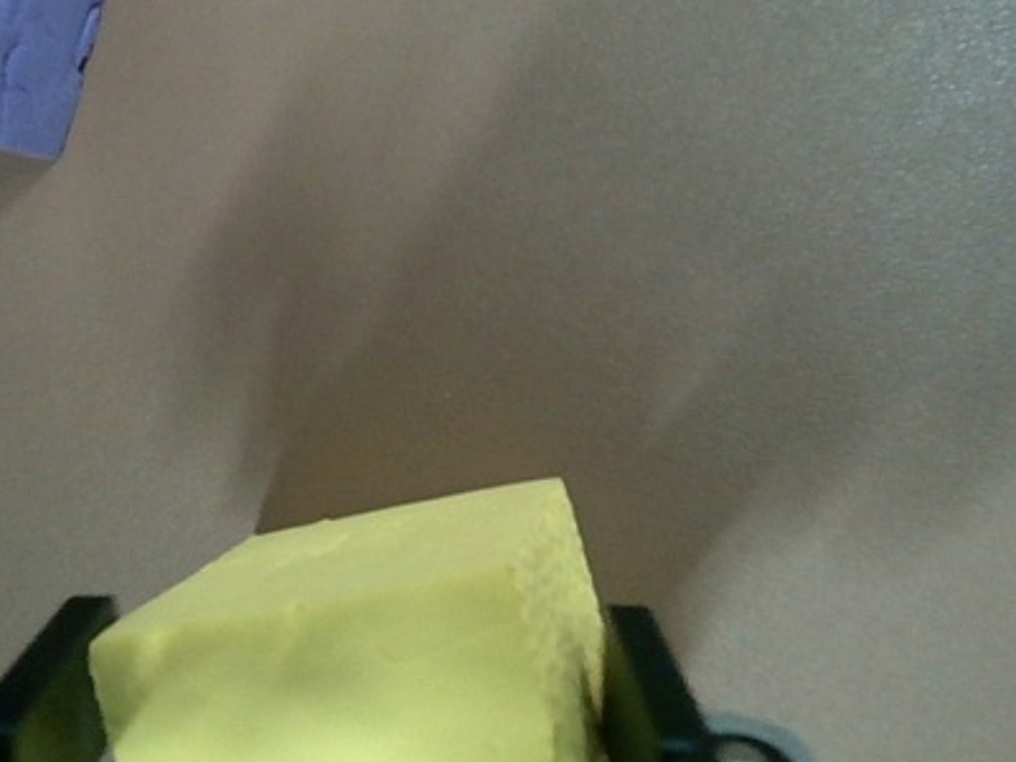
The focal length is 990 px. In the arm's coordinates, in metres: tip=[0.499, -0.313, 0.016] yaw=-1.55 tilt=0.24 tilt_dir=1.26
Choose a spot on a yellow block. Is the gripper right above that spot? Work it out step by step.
Yellow block: at (364, 692)
Going straight down, the gripper lands at: (360, 670)
Offset right in the image ≈ 0.012 m
Offset up in the image ≈ 0.013 m, ignoring height (the point only appears below the landing spot because of the viewpoint)
Image right, in the arm's axes = (cos(yaw), sin(yaw)) = (cos(-1.55), sin(-1.55)) = (0.021, -1.000)
Image up, in the arm's axes = (-sin(yaw), cos(yaw)) = (1.000, 0.021)
Move = offset right × image right + offset up × image up = 0.012 × (0.021, -1.000) + 0.013 × (1.000, 0.021) = (0.013, -0.012) m
New position = tip + move = (0.499, -0.313) + (0.013, -0.012) = (0.512, -0.325) m
Length of the move = √(0.013² + (-0.012)²) = 0.018 m
Lined up (within 0.02 m)? 0.018 < 0.02, so yes
